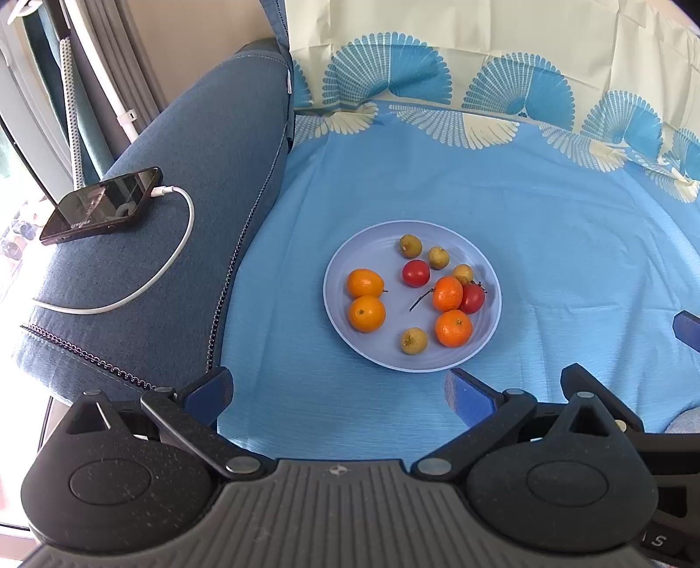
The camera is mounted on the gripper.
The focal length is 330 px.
### Someone mistakenly called the smaller of these two the bigger one. Which did they call bigger, the cherry tomato at 416,271 or the plate at 372,249? Answer in JSON.
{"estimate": "the cherry tomato"}

### Suppose someone rolled the phone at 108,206 directly at the cherry tomato at 416,271. Would it head toward the left or right of the photo? Answer in JSON.
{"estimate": "right"}

### If the image is split into two equal columns numbered 0 and 1 from the right, which holds the phone, column 0 or column 1? Answer in JSON.
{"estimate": "column 1"}

